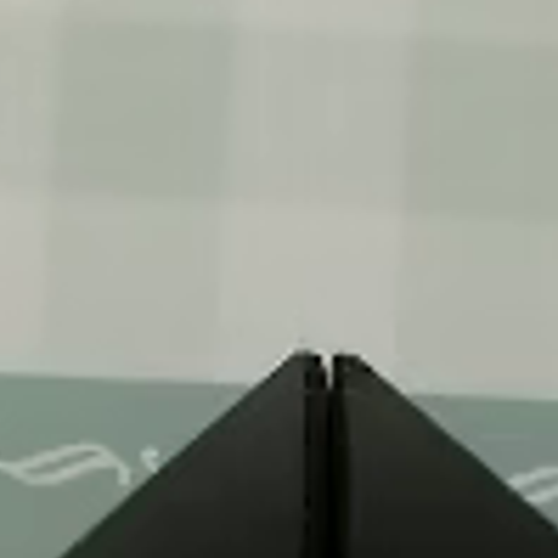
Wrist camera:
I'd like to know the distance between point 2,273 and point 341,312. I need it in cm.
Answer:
around 7.6 cm
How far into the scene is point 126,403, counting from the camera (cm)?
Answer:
around 30.7 cm
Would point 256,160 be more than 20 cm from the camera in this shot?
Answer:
yes
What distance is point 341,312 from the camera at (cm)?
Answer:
around 30.6 cm
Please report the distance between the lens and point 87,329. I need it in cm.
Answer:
around 30.8 cm
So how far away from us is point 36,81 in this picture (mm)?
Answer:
around 308 mm
